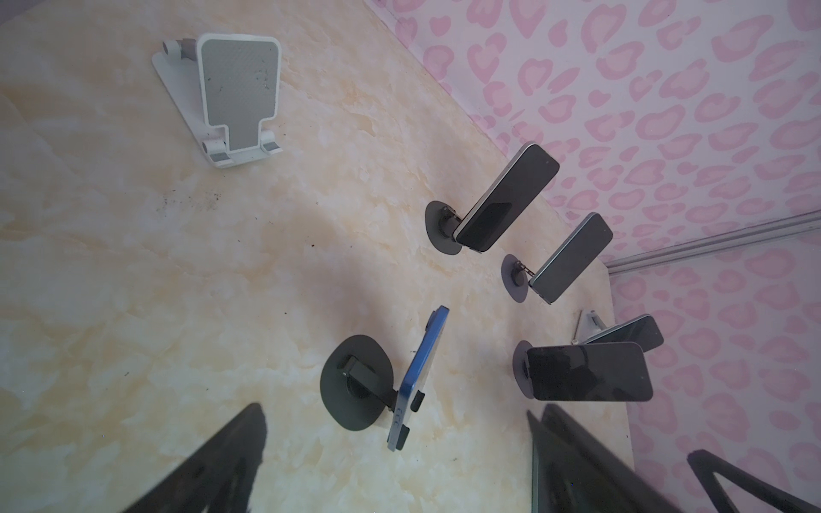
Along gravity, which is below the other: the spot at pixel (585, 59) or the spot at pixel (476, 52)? the spot at pixel (476, 52)
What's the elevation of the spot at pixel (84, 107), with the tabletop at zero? 0 mm
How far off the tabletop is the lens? 287 mm
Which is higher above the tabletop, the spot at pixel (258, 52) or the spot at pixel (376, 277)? the spot at pixel (258, 52)
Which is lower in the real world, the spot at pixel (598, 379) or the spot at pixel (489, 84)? the spot at pixel (489, 84)
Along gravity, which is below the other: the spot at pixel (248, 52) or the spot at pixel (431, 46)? the spot at pixel (431, 46)
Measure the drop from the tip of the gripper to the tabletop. 202 mm
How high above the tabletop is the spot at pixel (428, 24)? 39 mm
